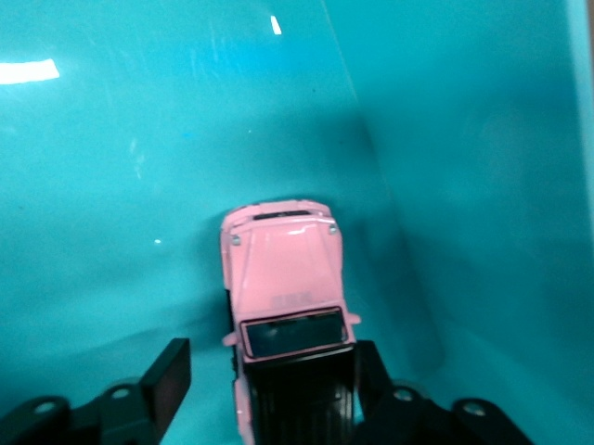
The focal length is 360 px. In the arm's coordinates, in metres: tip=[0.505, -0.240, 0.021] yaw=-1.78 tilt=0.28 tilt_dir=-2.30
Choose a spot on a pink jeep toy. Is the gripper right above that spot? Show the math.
Pink jeep toy: pixel (291, 338)
Where the gripper would land: (275, 354)
Gap right in the image ≈ 0.004 m
Gap up in the image ≈ 0.019 m
Image right, in the arm's axes = (cos(yaw), sin(yaw)) = (cos(-1.78), sin(-1.78)) = (-0.208, -0.978)
Image up, in the arm's axes = (-sin(yaw), cos(yaw)) = (0.978, -0.208)
Move = gap right × image right + gap up × image up = 0.004 × (-0.208, -0.978) + 0.019 × (0.978, -0.208) = (0.018, -0.008) m
New position = tip + move = (0.505, -0.240) + (0.018, -0.008) = (0.523, -0.248) m
Length of the move = √(0.018² + (-0.008)²) = 0.01970 m
Lined up (within 0.02 m)? 0.01970 < 0.02, so yes
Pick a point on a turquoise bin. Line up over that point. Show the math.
Turquoise bin: pixel (432, 118)
Where the gripper would land: (275, 354)
Gap right in the image ≈ 0.058 m
Gap up in the image ≈ 0.103 m
Image right, in the arm's axes = (cos(yaw), sin(yaw)) = (cos(-1.78), sin(-1.78)) = (-0.208, -0.978)
Image up, in the arm's axes = (-sin(yaw), cos(yaw)) = (0.978, -0.208)
Move = gap right × image right + gap up × image up = 0.058 × (-0.208, -0.978) + 0.103 × (0.978, -0.208) = (0.089, -0.078) m
New position = tip + move = (0.505, -0.240) + (0.089, -0.078) = (0.594, -0.318) m
Length of the move = √(0.089² + (-0.078)²) = 0.118 m
Already lined up (within 0.02 m)? 0.118 ≥ 0.02, so no
